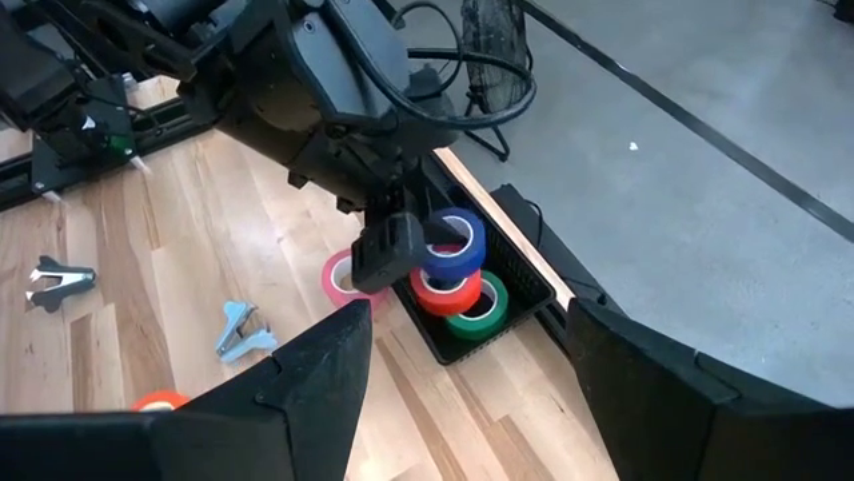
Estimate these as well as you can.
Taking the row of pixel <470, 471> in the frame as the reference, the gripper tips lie above it.
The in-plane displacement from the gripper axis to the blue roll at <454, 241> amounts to 0.6 centimeters right and 7.3 centimeters down.
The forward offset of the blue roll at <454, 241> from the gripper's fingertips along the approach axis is 24.7 centimeters.
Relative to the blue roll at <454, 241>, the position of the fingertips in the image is lower.
